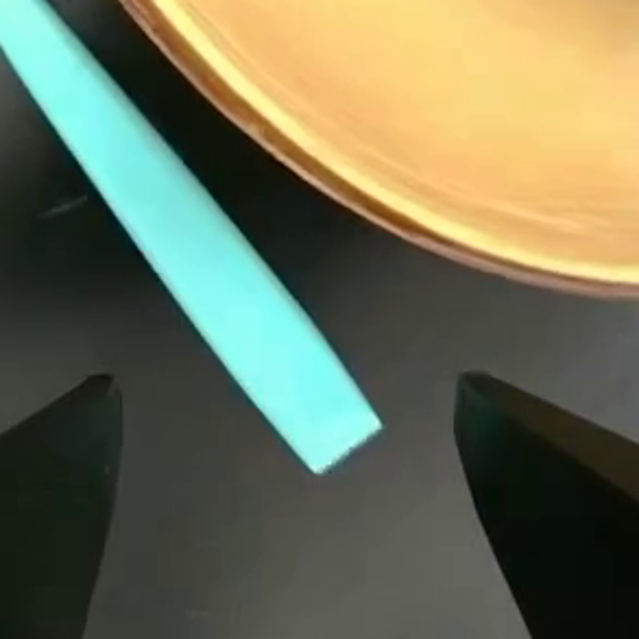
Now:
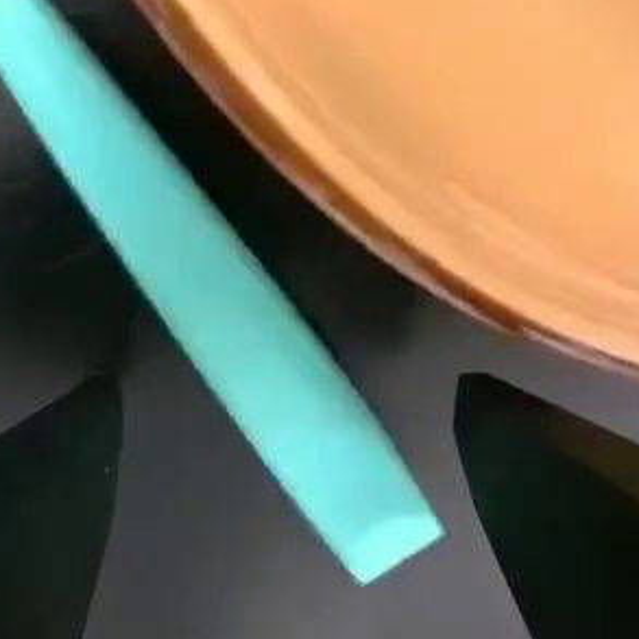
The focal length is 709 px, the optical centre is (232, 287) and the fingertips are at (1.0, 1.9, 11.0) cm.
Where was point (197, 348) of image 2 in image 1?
[176, 278]
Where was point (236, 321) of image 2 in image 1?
[209, 262]
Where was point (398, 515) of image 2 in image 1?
[343, 412]
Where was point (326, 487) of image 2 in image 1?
[283, 391]
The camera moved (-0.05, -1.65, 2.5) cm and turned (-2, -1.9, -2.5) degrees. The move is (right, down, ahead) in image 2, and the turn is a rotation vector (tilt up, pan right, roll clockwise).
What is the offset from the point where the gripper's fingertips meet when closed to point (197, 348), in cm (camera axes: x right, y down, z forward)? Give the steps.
Same point in image 1: (176, 278)
Lens distortion: small
With the camera's turn undone = (176, 278) rotated by (2, 1.9, 2.5) degrees = (201, 251)
Parallax in y = 251 − 348 = -97 px
Pixels from centre = 251 − 287 = -36 px
Depth = (focal length × move down − pixels from centre × move ahead) / parallax = (709 × (-1.65) − (-36) × 2.5) / (-97) = (-1169.85 − (-90)) / (-97) = -1079.85 / (-97) = 11.1 cm
Right of the camera = (x − centre x) × depth / focal length = (197 − 232) × 11.1 / 709 = -0.5 cm
Down from the camera = (y − centre y) × depth / focal length = (348 − 287) × 11.1 / 709 = 1.0 cm
Offset = (right, down, depth) − fingertips = (-0.5, 1.0, 11.1) − (1.0, 1.9, 11.0) = (-1.5, -0.9, 0.1) cm
Would the fingertips close on that exact spot? yes
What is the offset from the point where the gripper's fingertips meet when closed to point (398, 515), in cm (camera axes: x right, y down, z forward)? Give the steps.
Same point in image 1: (343, 412)
Lens distortion: small
With the camera's turn undone = (343, 412) rotated by (2, 1.9, 2.5) degrees = (361, 392)
Parallax in y = 392 − 515 = -123 px
Pixels from centre = 392 − 287 = 105 px
Depth = (focal length × move down − pixels from centre × move ahead) / parallax = (709 × (-1.65) − 105 × 2.5) / (-123) = (-1169.85 − 262.5) / (-123) = -1432.35 / (-123) = 11.6 cm
Right of the camera = (x − centre x) × depth / focal length = (398 − 232) × 11.6 / 709 = 2.7 cm
Down from the camera = (y − centre y) × depth / focal length = (515 − 287) × 11.6 / 709 = 3.7 cm
Offset = (right, down, depth) − fingertips = (2.7, 3.7, 11.6) − (1.0, 1.9, 11.0) = (1.7, 1.8, 0.6) cm
Would the fingertips close on that exact spot? no
